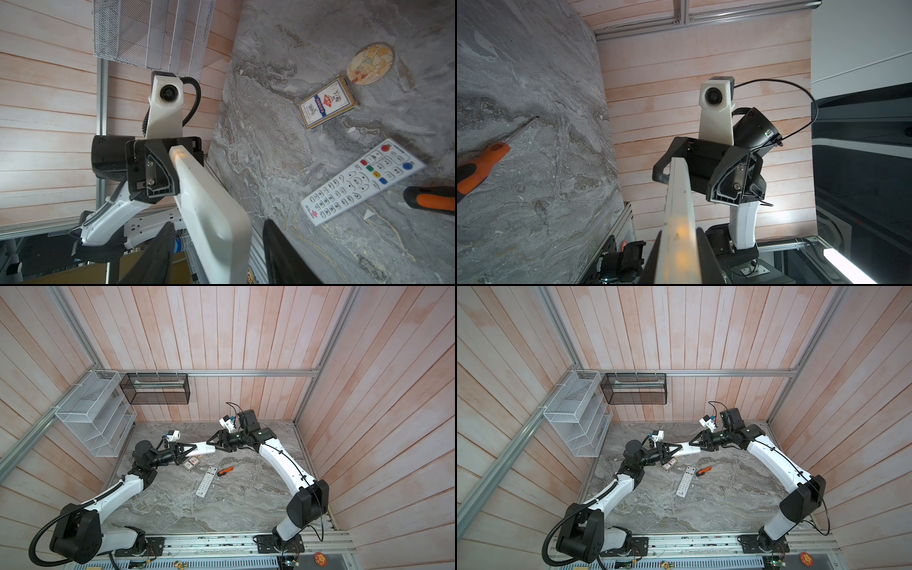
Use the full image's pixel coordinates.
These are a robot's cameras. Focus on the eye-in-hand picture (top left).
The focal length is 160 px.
Prompt: Tell me how much farther the gripper must advance to line up with the round cartoon-printed disc @ (369, 63). A rough figure will do. Tell me briefly.
Response: That'd be 220 mm.

Prompt: From this vantage point, how far off is the small blue-and-white printed card box @ (327, 102)? A rough figure will do. Tell me briefly.
Response: It's 300 mm away.

Prompt: What's the left-right and up-down distance between where the gripper is pointing and the small blue-and-white printed card box @ (327, 102)? A rough figure will do. Tell me briefly.
Response: Just 213 mm to the right and 12 mm up.

Prompt: Quick one: lateral offset from the jaws to the round cartoon-printed disc @ (369, 63)? A rough figure will do. Tell me briefly.
Response: 253 mm to the right.

